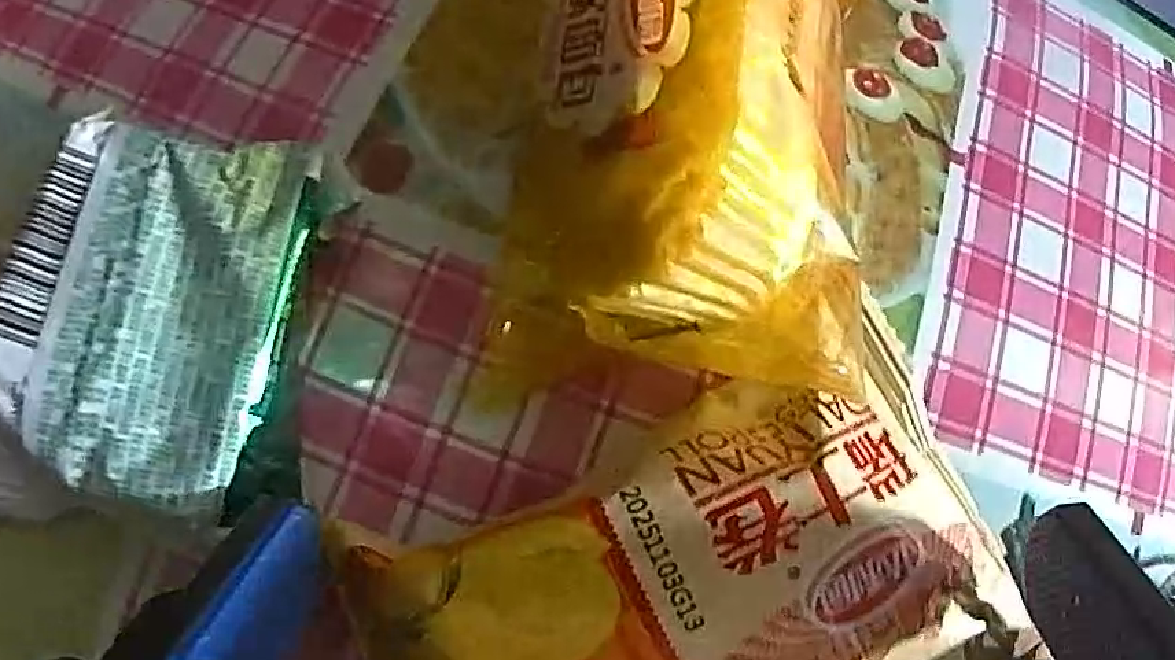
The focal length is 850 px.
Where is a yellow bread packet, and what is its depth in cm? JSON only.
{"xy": [678, 209], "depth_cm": 11.4}
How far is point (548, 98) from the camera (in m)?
0.131
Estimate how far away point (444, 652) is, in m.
0.096
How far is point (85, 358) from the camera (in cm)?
10.3
